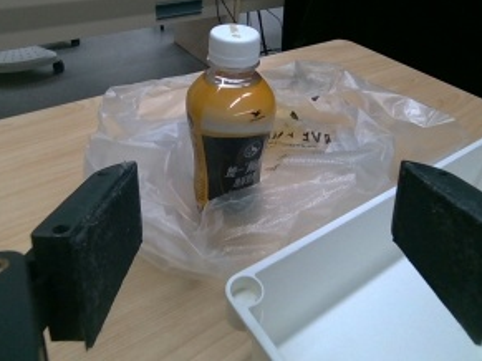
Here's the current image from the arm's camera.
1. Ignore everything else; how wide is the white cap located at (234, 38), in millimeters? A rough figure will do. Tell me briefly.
For the white cap located at (234, 38), the width is 28 mm.
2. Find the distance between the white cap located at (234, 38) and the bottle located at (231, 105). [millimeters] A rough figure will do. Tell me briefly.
Straight-line distance, the white cap located at (234, 38) to the bottle located at (231, 105): 37 mm.
